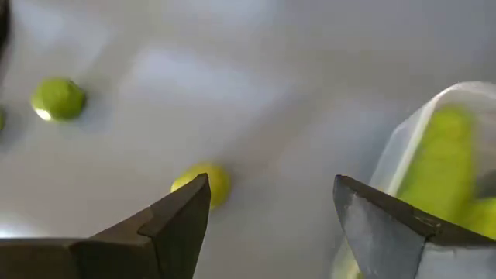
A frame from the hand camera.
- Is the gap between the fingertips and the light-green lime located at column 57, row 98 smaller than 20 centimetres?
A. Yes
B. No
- B
